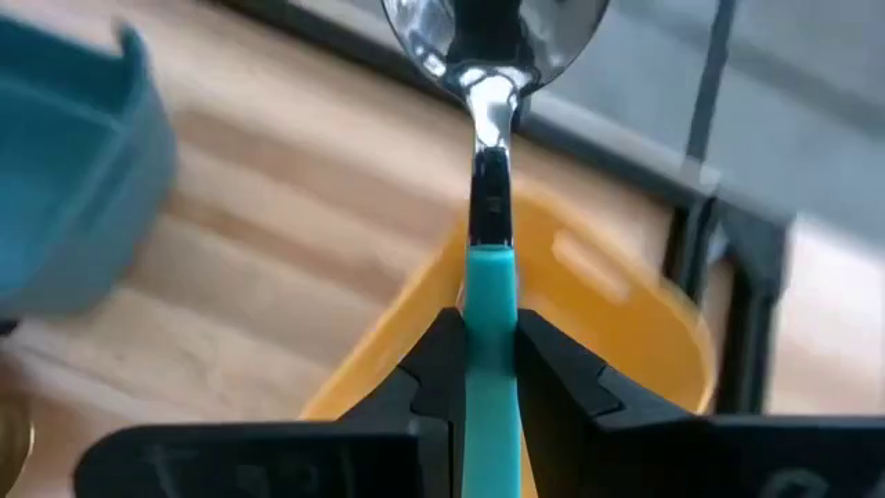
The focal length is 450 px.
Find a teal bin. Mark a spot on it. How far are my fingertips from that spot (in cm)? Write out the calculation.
Where the fingertips would meet: pixel (494, 326), depth ≈ 10.9 cm
Teal bin: pixel (87, 139), depth ≈ 24.8 cm
Ahead = object depth − fingertip depth = 24.8 − 10.9 = 13.9 cm
Right of the fingertips ≈ -21.3 cm
Down from the fingertips ≈ -8.0 cm
Total distance = √(ahead² + right² + down²) = √(13.9² + (-21.3)² + (-8.0)²) = 26.7 cm
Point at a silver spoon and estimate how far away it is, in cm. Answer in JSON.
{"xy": [490, 47], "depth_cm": 10.4}
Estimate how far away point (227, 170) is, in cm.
26.7
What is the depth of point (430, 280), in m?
0.23
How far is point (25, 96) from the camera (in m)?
0.25
